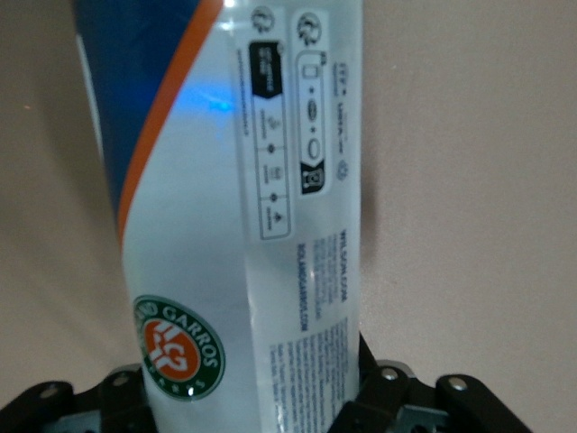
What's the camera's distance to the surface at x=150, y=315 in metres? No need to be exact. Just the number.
0.09
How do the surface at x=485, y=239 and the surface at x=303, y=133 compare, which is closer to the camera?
surface at x=303, y=133
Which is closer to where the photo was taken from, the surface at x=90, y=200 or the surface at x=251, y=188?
surface at x=251, y=188
